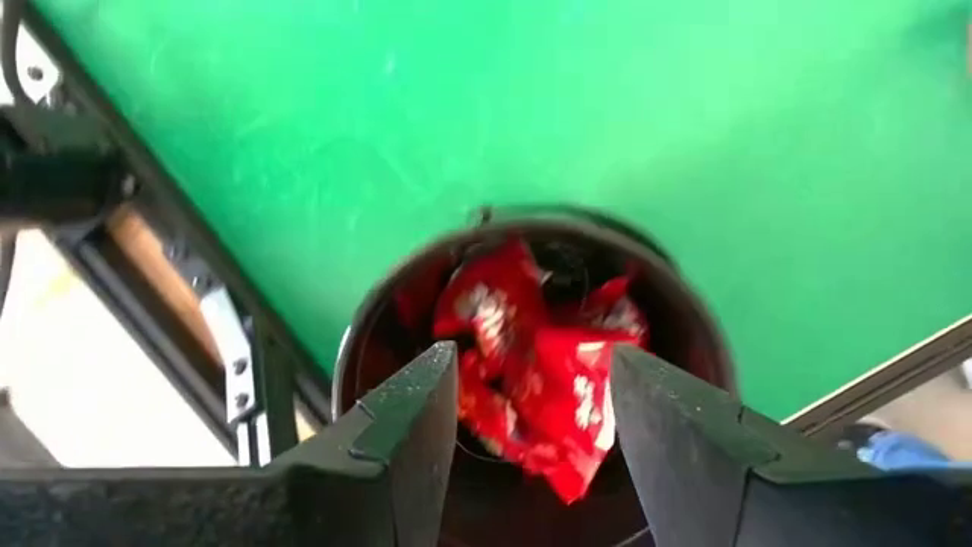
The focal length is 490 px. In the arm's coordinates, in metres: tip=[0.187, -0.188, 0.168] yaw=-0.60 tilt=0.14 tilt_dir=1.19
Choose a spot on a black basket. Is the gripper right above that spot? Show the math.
Black basket: pixel (380, 328)
Where the gripper would land: (519, 250)
Error right in the image ~ -0.057 m
Error up in the image ~ -0.019 m
Image right, in the arm's axes = (cos(yaw), sin(yaw)) = (cos(-0.60), sin(-0.60)) = (0.825, -0.565)
Image up, in the arm's axes = (-sin(yaw), cos(yaw)) = (0.565, 0.825)
Move = error right * image right + error up * image up = -0.057 * (0.825, -0.565) + (-0.019) * (0.565, 0.825) = (-0.058, 0.017) m
Goal = tip + move = (0.187, -0.188) + (-0.058, 0.017) = (0.129, -0.171) m
Length of the move = sqrt((-0.058)**2 + 0.017**2) = 0.060 m
Lined up (within 0.02 m)? 0.060 >= 0.02, so no
